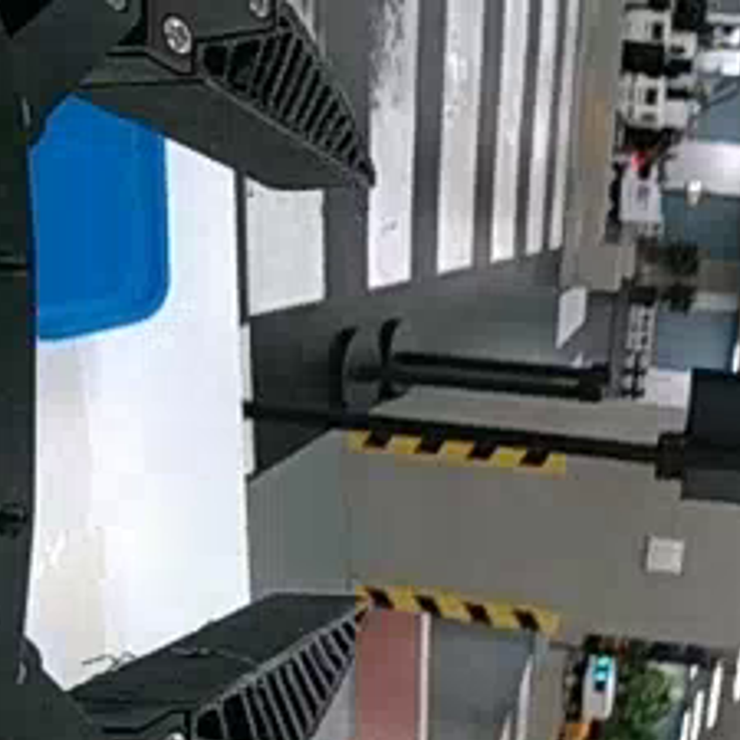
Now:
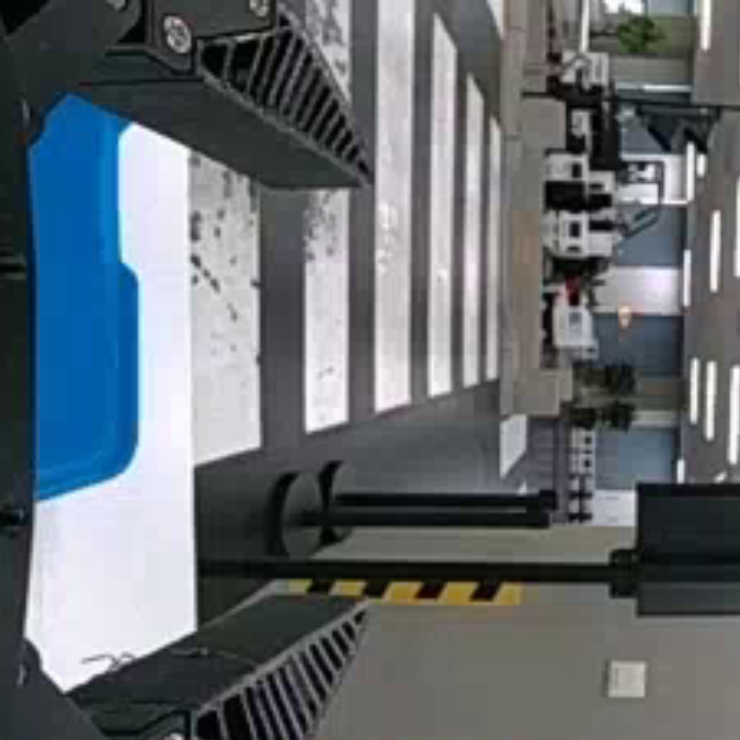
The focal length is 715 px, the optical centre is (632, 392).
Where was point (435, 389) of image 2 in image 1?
[498, 254]
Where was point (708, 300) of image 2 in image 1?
out of view
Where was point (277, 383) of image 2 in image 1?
[339, 235]
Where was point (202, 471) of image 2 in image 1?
[259, 321]
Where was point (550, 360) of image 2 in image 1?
[614, 234]
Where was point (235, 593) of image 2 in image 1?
[296, 439]
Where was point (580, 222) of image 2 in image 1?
[657, 88]
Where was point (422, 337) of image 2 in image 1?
[487, 199]
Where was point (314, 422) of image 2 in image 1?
[375, 278]
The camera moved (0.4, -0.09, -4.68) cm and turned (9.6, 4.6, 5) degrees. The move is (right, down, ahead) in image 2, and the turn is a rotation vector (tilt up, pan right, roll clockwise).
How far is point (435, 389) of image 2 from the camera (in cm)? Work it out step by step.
Same point in image 1: (498, 254)
Lens distortion: small
With the camera's turn undone = (498, 254) rotated by (-9.6, -4.6, -5) degrees = (434, 389)
Shift in x = 434 - 435 = -1 px, too small to triangulate
Estimated depth ≈ 439.3 cm
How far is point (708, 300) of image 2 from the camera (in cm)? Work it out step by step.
Same point in image 1: out of view, so can't triangulate
Estimated depth ≈ 1019.1 cm
